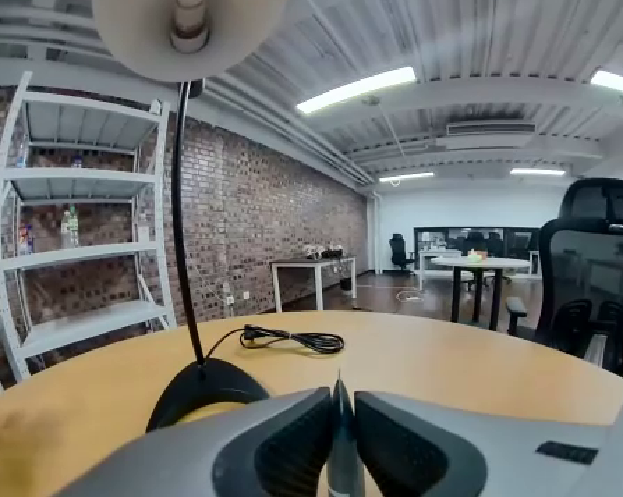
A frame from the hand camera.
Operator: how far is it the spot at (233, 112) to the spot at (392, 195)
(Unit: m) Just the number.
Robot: 4.24
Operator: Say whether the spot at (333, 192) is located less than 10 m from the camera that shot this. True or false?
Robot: true
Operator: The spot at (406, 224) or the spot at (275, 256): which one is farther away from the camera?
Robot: spot at (406, 224)
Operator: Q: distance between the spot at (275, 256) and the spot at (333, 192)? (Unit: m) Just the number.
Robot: 2.24
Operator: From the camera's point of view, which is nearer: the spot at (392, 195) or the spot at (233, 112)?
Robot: spot at (233, 112)
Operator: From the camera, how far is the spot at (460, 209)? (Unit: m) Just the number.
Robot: 4.39
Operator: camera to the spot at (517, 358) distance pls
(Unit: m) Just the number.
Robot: 0.21
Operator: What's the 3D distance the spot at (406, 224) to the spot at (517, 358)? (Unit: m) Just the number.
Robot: 5.42
